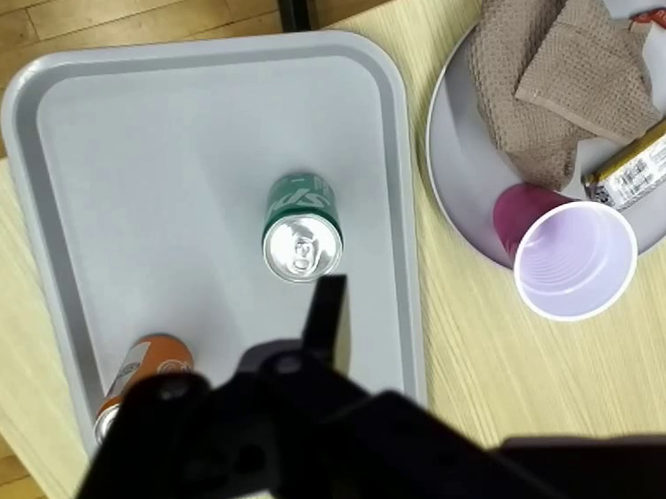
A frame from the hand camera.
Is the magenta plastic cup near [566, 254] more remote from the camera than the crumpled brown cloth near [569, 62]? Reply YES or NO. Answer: YES
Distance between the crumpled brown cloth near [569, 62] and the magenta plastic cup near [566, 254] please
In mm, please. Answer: About 159 mm apart.
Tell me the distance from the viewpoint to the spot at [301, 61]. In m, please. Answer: About 0.512 m.
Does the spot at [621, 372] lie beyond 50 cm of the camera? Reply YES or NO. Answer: YES
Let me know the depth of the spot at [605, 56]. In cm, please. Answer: The camera is 44.9 cm from the spot at [605, 56].
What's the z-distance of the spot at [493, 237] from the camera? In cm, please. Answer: Looks like 56.6 cm.
